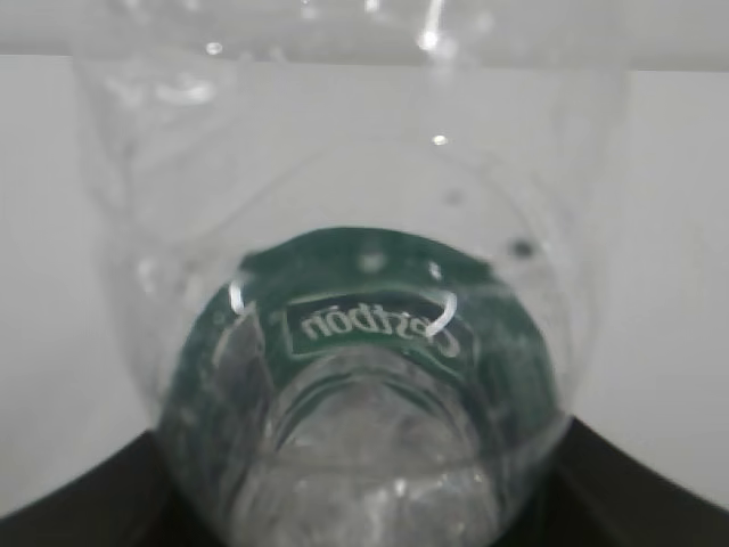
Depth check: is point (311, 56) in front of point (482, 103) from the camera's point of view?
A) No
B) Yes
A
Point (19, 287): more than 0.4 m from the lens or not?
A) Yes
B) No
B
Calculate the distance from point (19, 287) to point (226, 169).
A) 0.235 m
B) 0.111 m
B
